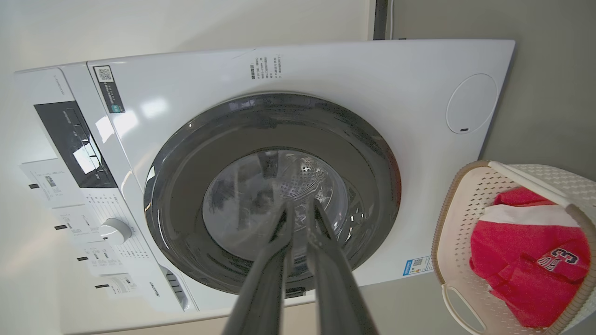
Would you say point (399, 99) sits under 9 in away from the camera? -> No
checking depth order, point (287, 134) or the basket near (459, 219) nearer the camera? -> That would be point (287, 134).
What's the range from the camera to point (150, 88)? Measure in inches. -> 14.3 in from the camera.
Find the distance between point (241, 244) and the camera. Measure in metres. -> 0.573 m.
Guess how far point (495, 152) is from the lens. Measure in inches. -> Approximately 21.5 in.
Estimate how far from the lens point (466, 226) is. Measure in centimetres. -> About 52.6 cm from the camera.
